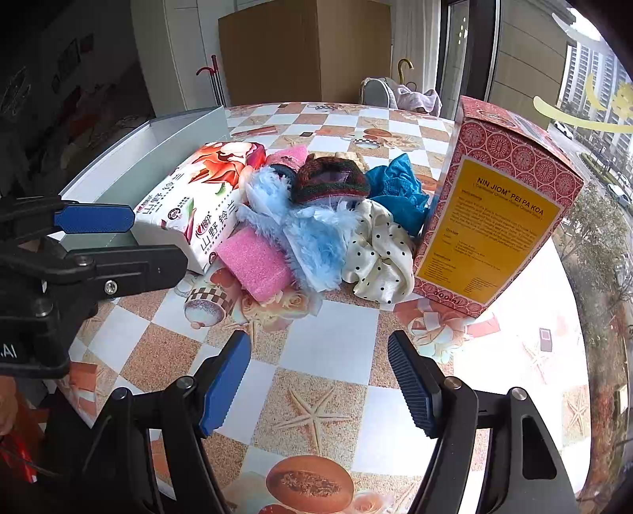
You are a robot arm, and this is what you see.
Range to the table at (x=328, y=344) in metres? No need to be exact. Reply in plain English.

0.18 m from the camera.

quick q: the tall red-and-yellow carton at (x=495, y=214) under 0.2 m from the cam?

Yes

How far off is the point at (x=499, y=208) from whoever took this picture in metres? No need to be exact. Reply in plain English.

Looks like 0.11 m.

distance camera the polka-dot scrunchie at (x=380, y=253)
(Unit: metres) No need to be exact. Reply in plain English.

Its depth is about 0.17 m.

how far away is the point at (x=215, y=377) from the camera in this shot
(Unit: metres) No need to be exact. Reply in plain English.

The point at (x=215, y=377) sits about 0.08 m away.

